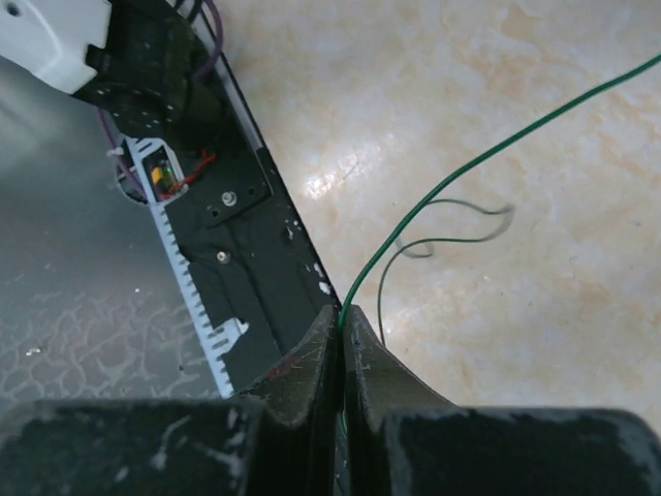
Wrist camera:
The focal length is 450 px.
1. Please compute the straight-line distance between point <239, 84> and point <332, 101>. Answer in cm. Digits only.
10.0
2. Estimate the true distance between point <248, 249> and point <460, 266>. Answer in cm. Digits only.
18.6
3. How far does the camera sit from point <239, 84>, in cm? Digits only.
44.3
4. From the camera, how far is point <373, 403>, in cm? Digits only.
7.1
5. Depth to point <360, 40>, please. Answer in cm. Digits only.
41.0
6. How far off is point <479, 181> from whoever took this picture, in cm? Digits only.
35.9
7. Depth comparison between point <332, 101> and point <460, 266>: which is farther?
point <332, 101>
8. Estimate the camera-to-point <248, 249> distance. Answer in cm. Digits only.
40.8
